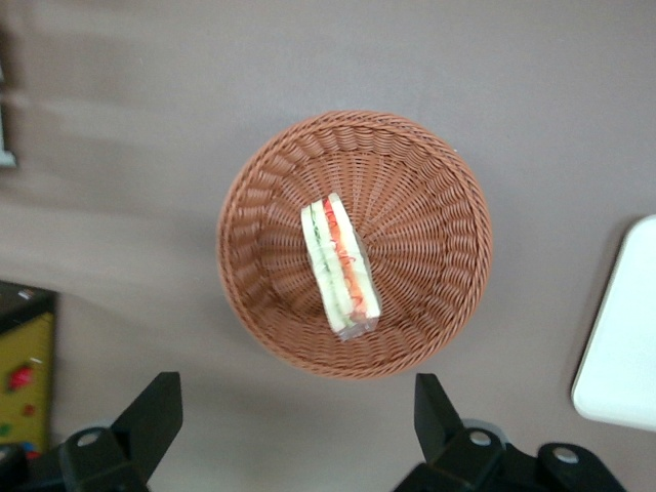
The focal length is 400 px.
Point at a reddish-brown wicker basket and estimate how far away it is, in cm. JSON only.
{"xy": [441, 195], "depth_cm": 44.3}
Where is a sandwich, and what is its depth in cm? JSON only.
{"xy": [340, 269], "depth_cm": 38.5}
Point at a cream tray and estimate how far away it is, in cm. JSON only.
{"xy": [623, 338], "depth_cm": 49.5}
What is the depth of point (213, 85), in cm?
44.4
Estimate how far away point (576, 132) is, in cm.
45.0
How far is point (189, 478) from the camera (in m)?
0.548
